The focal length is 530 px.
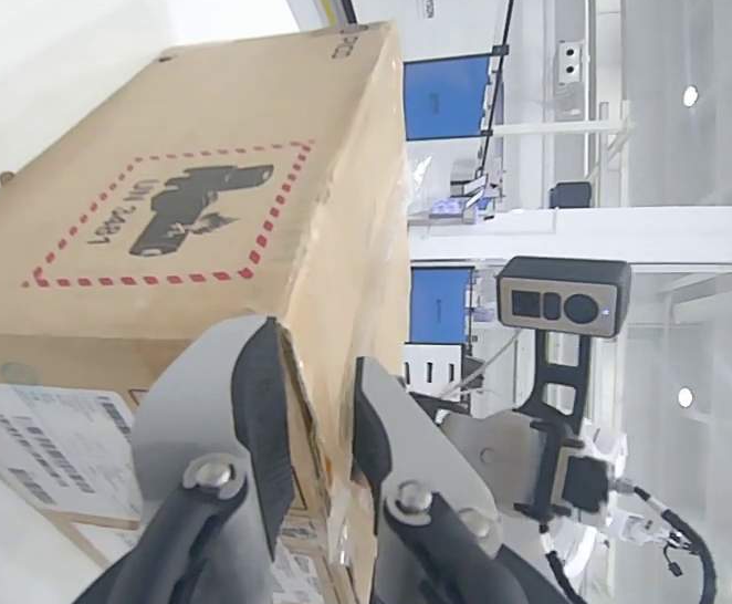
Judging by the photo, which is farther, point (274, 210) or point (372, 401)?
point (274, 210)

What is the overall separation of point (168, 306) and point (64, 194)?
0.11 metres

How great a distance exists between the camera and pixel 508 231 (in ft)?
19.86

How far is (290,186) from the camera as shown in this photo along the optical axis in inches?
7.71

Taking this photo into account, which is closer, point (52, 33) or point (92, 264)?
point (92, 264)

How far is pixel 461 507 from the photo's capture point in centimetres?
8.9

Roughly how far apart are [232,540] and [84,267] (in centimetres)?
12.2

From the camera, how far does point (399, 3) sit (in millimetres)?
3358

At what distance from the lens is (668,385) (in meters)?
6.61

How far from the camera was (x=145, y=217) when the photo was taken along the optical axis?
0.19 meters

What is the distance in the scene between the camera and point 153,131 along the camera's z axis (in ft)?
0.85

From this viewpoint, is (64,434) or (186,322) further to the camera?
(64,434)

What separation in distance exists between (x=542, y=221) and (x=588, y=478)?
19.833 feet

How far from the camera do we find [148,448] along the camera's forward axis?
9.2cm

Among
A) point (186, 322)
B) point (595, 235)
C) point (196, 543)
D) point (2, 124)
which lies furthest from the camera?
point (595, 235)

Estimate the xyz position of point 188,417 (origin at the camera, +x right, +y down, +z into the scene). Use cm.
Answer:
(-3.2, 2.1, 9.3)

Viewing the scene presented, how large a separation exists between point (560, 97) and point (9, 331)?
6832 millimetres

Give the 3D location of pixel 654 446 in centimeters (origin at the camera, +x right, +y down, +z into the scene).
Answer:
(353.0, 177.5, 654.8)

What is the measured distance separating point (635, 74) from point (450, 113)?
293.8cm

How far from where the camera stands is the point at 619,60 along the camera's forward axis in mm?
6291

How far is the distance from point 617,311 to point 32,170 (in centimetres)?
29.4

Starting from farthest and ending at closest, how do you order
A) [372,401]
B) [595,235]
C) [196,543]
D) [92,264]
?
[595,235] > [92,264] > [372,401] > [196,543]

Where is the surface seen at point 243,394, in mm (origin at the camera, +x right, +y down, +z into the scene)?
(-23, 18, 99)
